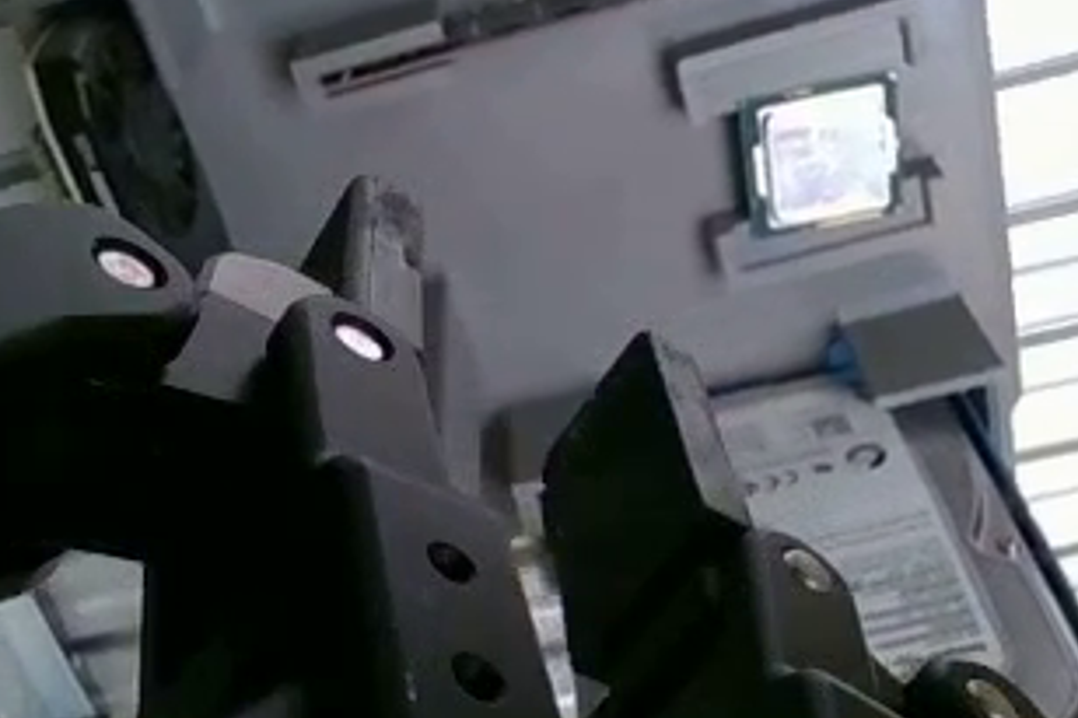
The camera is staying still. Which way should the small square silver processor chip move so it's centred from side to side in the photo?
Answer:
Left.
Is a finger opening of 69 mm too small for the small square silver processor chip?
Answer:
No.
